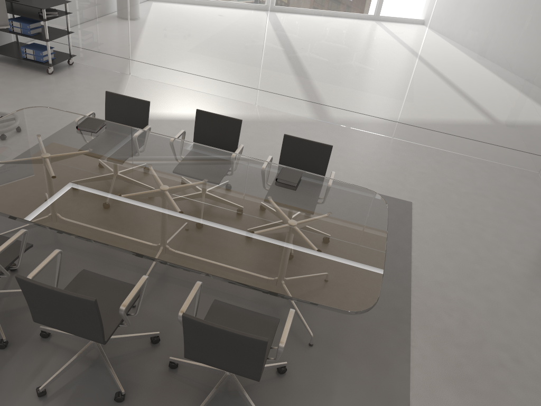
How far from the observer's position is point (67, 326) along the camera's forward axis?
241cm

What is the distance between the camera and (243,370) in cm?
235

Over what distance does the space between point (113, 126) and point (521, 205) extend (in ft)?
14.1

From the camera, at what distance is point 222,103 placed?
20.6 ft

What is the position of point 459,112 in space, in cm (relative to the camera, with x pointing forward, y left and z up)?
(576, -232, 111)

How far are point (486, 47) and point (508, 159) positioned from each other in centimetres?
146

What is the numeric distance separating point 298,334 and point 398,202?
85.5 inches

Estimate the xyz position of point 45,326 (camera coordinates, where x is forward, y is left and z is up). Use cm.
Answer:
(288, 138, -76)

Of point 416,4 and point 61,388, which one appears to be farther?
point 416,4

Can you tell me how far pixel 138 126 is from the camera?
4193mm

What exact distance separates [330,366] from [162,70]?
16.0ft

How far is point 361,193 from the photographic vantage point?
346cm

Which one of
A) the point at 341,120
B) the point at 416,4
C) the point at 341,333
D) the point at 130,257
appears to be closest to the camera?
the point at 341,333

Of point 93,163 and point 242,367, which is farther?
point 93,163

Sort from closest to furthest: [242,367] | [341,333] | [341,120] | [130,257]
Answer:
1. [242,367]
2. [341,333]
3. [130,257]
4. [341,120]

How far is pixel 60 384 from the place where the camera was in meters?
2.67

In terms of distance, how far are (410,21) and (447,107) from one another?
1142 mm

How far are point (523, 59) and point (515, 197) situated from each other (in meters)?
1.56

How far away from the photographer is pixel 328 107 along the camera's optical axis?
6152mm

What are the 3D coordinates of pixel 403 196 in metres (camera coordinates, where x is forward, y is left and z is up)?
(4.95, -1.40, 0.07)

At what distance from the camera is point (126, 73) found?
6.66 metres

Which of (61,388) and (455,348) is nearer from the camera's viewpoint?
(61,388)

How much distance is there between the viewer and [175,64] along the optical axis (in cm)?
639
